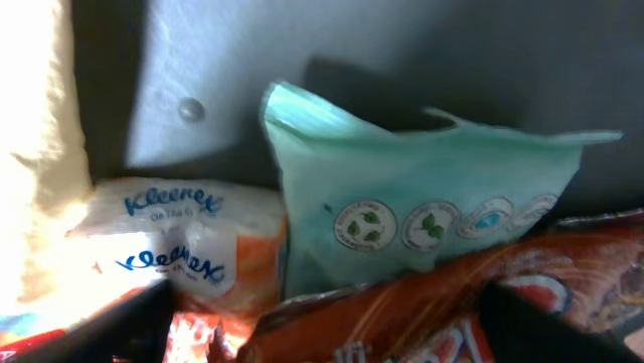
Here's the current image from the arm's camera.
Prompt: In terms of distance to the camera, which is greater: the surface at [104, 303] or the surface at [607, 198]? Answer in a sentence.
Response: I think the surface at [607, 198].

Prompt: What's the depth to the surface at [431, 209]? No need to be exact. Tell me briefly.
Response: 0.08m.

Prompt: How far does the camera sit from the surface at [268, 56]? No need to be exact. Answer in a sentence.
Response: Its depth is about 0.08m.

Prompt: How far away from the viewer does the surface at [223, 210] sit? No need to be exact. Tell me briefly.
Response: Around 0.08m.

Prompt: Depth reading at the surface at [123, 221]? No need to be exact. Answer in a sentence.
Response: Its depth is about 0.08m.

